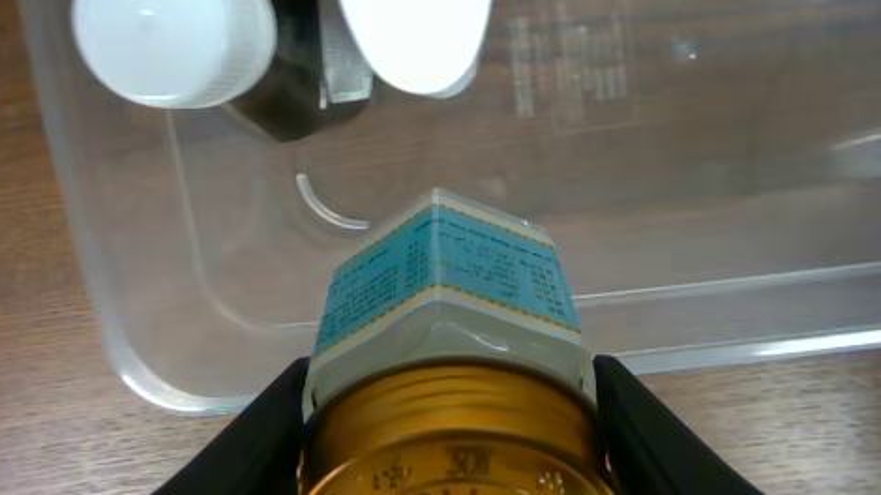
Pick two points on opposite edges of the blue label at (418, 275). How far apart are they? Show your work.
True size ≈ 3.8 cm
Edge pixels: (332, 283), (560, 263)
Size in the image = sqrt((560 - 332)^2 + (283 - 263)^2) = 229 px
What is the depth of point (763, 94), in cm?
21.7
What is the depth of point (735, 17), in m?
0.213
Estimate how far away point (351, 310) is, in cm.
9.0
